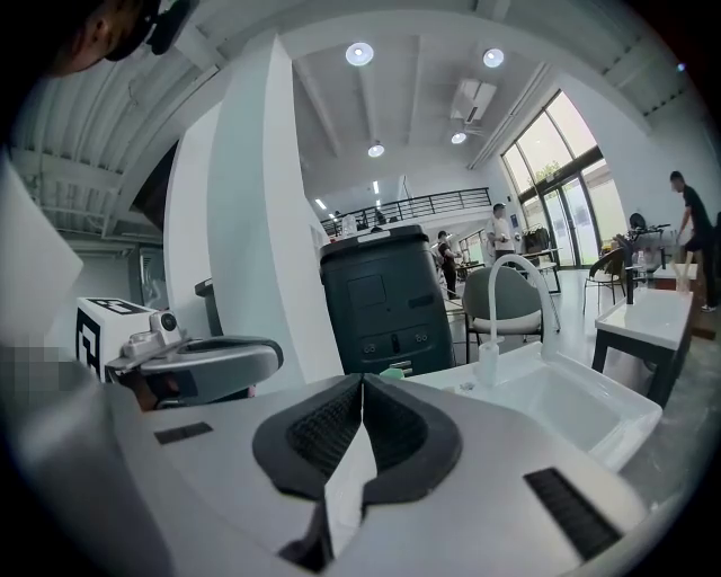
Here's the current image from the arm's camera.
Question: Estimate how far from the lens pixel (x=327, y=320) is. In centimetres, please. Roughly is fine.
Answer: Measured from the camera, pixel (x=327, y=320) is 54 cm away.

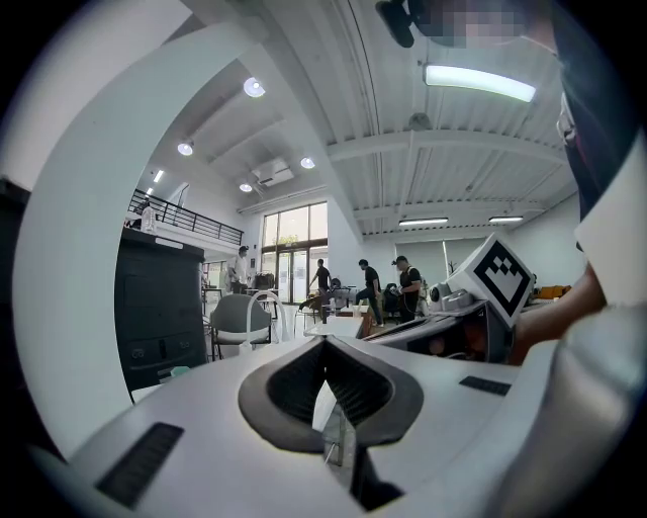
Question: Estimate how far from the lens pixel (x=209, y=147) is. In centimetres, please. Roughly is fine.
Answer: Measured from the camera, pixel (x=209, y=147) is 371 cm away.

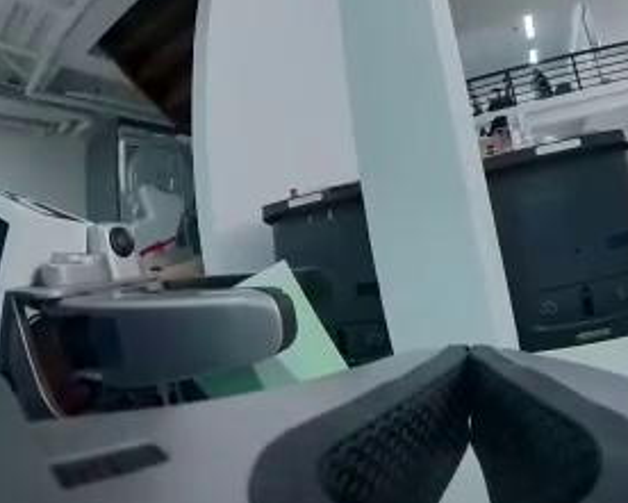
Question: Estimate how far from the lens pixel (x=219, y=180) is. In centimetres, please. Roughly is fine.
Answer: Measured from the camera, pixel (x=219, y=180) is 133 cm away.

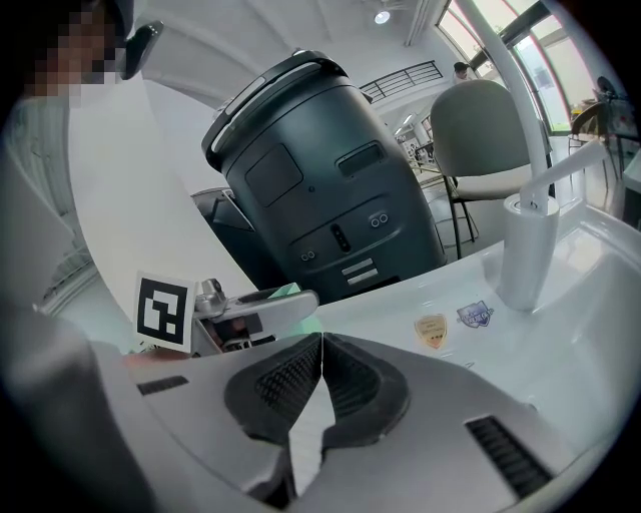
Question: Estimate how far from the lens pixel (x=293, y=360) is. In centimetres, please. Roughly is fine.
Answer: Measured from the camera, pixel (x=293, y=360) is 7 cm away.

